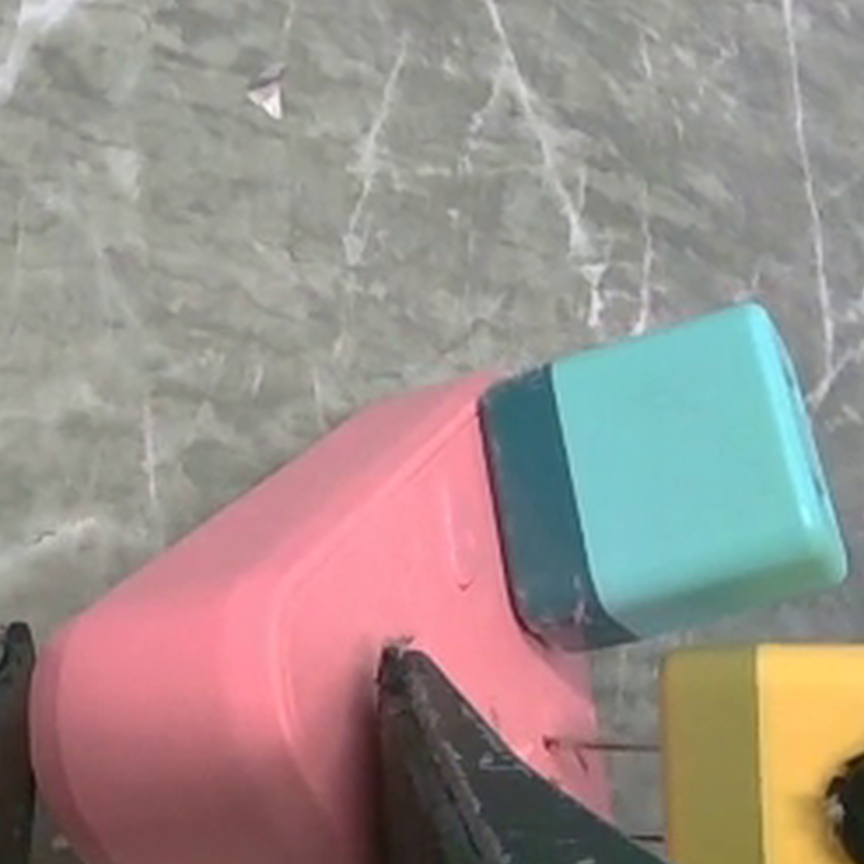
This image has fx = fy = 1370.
Which is farther from the spot the photo was taken from, the teal plug seen at (662, 494) or the pink socket block seen at (201, 697)? Answer in a sentence.
In this photo, of the teal plug seen at (662, 494) and the pink socket block seen at (201, 697), the more distant one is the teal plug.
How wide is the teal plug seen at (662, 494), for grasping purposes? Answer in a sentence.
The width of the teal plug seen at (662, 494) is 44 mm.
please estimate depth for the yellow plug seen at (760, 722)
Answer in a sentence.
The camera is separated from the yellow plug seen at (760, 722) by 177 mm.
